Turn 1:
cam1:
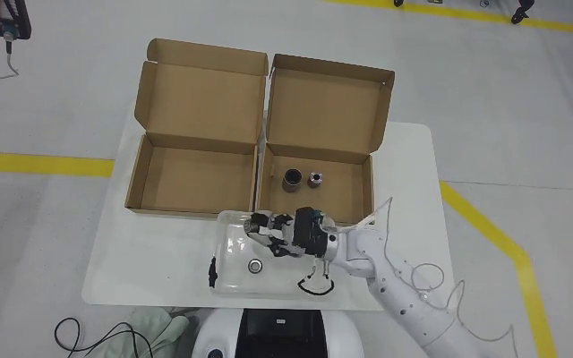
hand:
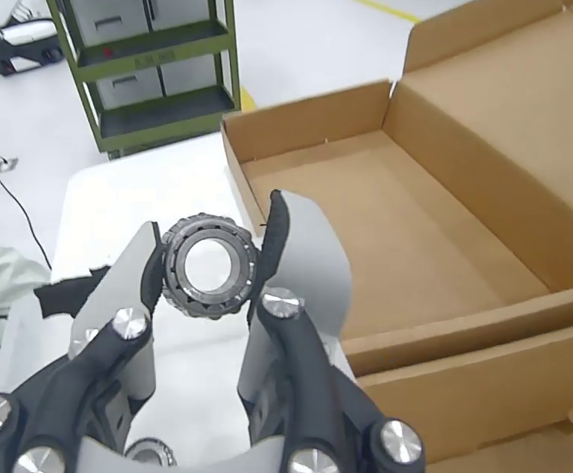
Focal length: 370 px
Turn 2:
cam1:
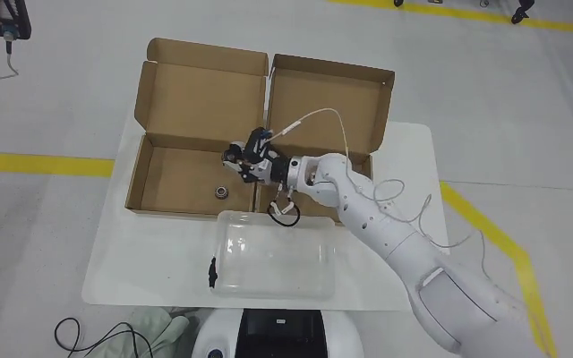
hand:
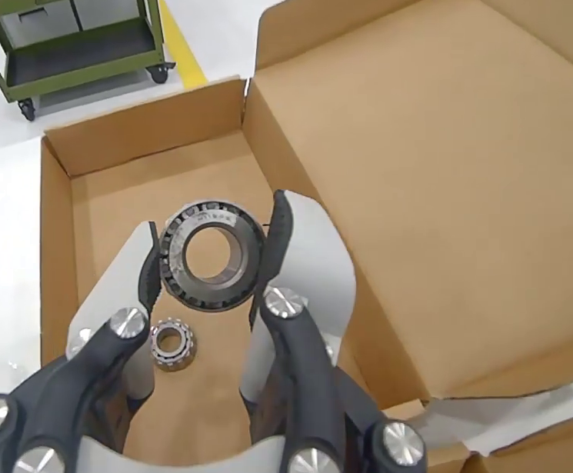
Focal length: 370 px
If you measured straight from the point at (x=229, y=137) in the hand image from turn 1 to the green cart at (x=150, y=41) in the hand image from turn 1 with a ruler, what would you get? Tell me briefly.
About 125.5 centimetres.
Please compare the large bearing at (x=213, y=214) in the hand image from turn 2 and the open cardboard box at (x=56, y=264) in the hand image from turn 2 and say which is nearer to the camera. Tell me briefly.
The large bearing, by the look of it.
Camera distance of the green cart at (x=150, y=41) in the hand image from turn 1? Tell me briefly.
The depth is 138.1 centimetres.
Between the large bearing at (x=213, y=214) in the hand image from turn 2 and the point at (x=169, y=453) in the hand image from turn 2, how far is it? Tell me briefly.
Close to 19.6 centimetres.
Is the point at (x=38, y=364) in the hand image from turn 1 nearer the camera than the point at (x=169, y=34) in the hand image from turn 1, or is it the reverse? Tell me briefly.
The point at (x=38, y=364) in the hand image from turn 1, by the look of it.
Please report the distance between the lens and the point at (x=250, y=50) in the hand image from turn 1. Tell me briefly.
About 244.2 centimetres from the camera.
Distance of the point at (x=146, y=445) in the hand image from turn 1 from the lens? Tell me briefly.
The point at (x=146, y=445) in the hand image from turn 1 sits about 23.3 centimetres away.
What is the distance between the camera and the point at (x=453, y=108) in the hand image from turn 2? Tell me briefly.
29.3 centimetres from the camera.
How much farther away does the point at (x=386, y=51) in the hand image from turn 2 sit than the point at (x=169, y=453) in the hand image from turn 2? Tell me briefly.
It's 9.5 centimetres deeper.
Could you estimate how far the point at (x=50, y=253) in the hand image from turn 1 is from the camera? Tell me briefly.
Approximately 116.7 centimetres.
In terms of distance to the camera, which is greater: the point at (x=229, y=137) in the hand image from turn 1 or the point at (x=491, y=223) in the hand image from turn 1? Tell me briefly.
The point at (x=229, y=137) in the hand image from turn 1, I'd say.
